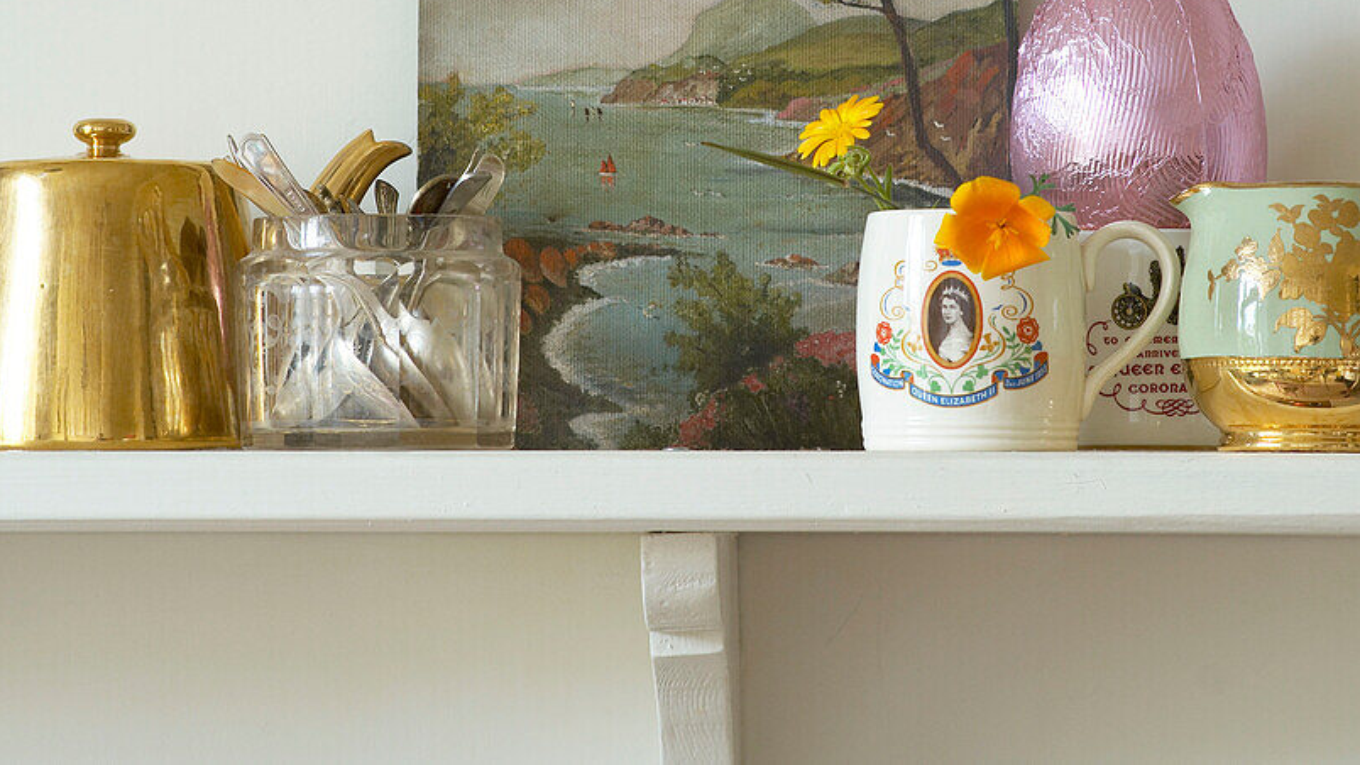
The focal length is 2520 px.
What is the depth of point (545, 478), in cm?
85.3
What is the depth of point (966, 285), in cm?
88.0
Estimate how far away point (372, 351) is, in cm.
90.8
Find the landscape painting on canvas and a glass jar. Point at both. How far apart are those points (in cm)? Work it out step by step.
Landscape painting on canvas: at (711, 14), depth ≈ 102.1 cm
Glass jar: at (379, 334), depth ≈ 91.0 cm
Difference across the image ≈ 17.0 cm
Depth difference = 102.1 - 91.0 = 11.1 cm
Distance = √(difference across the image² + depth difference²) = √(17.0² + 11.1²) = 20.3 cm
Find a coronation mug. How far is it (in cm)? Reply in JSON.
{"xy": [985, 337], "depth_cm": 87.7}
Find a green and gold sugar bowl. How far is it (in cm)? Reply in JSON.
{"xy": [1328, 310], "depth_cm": 87.2}
